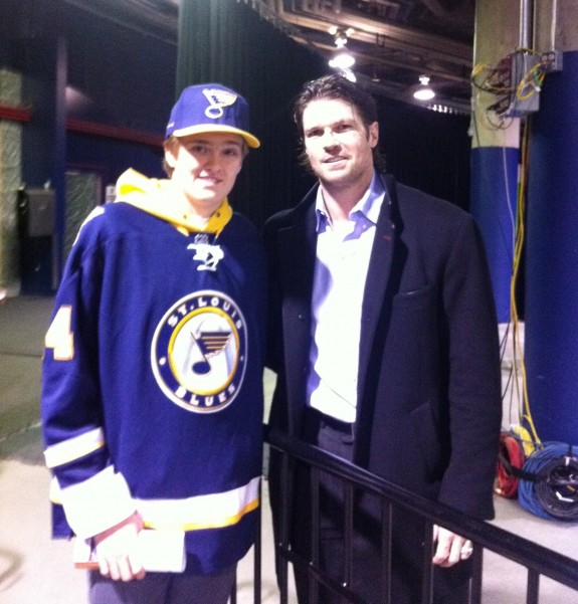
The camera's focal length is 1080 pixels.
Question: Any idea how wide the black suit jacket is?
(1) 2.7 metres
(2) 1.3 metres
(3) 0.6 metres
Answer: 3

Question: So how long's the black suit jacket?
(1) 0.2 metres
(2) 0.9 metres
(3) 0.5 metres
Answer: 2

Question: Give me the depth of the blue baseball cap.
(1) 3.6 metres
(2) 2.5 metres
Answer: 2

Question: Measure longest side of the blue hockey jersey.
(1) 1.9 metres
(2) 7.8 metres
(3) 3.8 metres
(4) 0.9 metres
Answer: 4

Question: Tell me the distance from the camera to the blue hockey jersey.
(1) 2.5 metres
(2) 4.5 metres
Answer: 1

